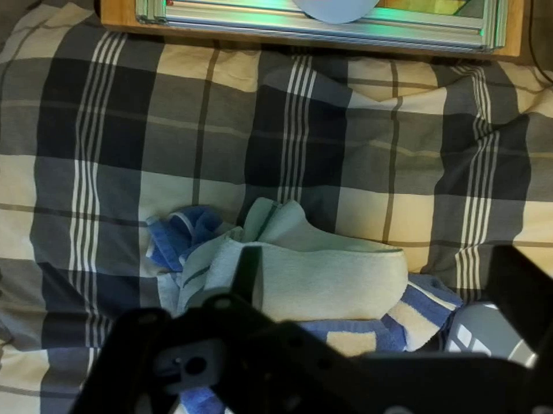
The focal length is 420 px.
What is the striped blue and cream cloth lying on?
It is lying on a plaid fabric cover.
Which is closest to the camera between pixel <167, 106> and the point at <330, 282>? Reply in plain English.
Closer: the point at <330, 282>
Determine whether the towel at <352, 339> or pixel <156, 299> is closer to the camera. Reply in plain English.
The towel at <352, 339> is nearer the lens.
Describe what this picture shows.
A dark gripper is over a plaid fabric cover with crumpled pale and blue cloths on it, and a metal-framed object sits at the top edge.
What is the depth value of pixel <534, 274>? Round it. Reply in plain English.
That's 13 cm.
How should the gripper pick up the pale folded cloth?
Pinch a raised fold and lift gently.
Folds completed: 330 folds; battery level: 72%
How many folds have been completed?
330 folds have been completed.
